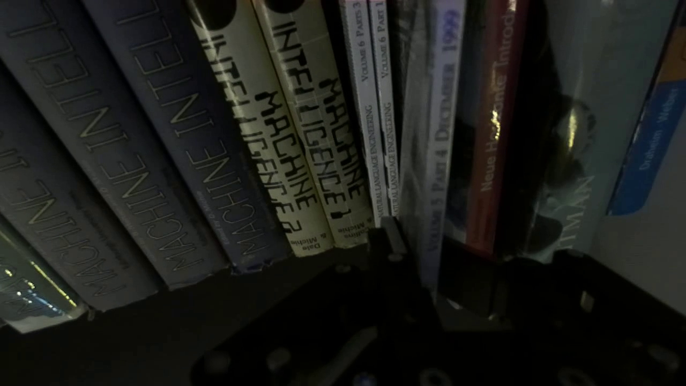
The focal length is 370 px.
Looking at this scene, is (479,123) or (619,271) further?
(619,271)

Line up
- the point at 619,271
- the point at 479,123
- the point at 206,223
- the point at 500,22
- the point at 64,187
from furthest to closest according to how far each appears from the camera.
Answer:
the point at 619,271, the point at 206,223, the point at 64,187, the point at 479,123, the point at 500,22

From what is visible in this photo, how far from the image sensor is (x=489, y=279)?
12.6cm

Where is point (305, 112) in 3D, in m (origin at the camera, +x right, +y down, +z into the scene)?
(-0.016, -0.041, 0.186)

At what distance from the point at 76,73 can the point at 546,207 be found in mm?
213

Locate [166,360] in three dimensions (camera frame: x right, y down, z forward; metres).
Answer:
(-0.143, 0.140, 0.306)

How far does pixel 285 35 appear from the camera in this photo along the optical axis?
16.6 cm

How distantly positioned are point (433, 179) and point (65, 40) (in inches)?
6.24

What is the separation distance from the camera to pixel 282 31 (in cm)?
16.5

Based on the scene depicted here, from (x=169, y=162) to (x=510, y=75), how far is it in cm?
16.4

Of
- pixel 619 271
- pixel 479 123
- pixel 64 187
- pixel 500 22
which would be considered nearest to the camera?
pixel 500 22

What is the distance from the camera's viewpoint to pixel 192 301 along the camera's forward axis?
1.176 ft

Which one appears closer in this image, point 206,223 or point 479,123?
point 479,123

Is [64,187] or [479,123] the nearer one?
[479,123]

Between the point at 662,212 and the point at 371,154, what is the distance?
0.163 meters

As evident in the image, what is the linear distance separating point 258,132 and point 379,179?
0.070 meters

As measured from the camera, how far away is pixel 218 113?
18.1cm

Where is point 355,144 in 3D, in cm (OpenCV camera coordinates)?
(1.0, -2.7, 20.3)

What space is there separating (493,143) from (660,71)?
8.3cm

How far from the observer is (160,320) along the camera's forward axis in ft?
1.126

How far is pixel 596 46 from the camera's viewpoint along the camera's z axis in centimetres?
12.6

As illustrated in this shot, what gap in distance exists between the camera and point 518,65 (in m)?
0.142

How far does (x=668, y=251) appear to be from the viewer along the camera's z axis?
20.2cm
